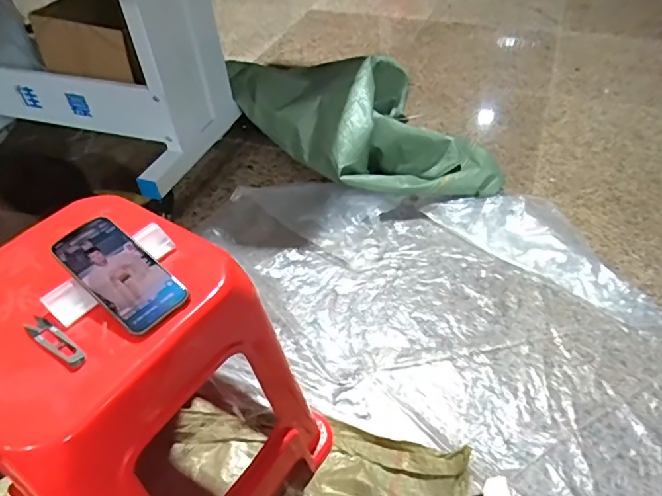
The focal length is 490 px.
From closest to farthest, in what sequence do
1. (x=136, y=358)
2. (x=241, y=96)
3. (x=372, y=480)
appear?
1. (x=136, y=358)
2. (x=372, y=480)
3. (x=241, y=96)

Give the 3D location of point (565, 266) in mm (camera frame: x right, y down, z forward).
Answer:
(588, 46, 1240)

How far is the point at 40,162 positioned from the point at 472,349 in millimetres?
1194

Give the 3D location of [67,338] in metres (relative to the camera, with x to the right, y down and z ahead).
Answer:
(-0.282, 0.097, 0.528)

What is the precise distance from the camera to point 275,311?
1.168 metres

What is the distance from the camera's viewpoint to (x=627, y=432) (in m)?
0.946

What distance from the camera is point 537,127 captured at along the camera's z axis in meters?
1.758

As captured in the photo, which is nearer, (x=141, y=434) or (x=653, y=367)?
(x=141, y=434)

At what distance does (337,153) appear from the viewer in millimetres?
1369

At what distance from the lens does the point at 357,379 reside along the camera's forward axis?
3.399 ft

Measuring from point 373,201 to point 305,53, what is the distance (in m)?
1.236

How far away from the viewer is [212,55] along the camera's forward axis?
1.477 meters

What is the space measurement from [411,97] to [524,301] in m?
1.166

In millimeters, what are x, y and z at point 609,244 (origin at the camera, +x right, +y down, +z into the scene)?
(734, -10, 1302)

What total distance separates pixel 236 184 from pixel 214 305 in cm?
101.2

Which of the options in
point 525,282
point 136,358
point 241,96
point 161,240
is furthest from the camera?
point 241,96

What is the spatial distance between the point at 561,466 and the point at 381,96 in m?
1.206

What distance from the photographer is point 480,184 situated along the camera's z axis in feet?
4.495

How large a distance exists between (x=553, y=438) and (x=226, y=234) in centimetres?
93.0

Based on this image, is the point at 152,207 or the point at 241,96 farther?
the point at 241,96

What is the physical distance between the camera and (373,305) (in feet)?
3.879

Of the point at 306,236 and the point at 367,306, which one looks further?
the point at 306,236

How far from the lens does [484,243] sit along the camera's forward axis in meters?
1.313
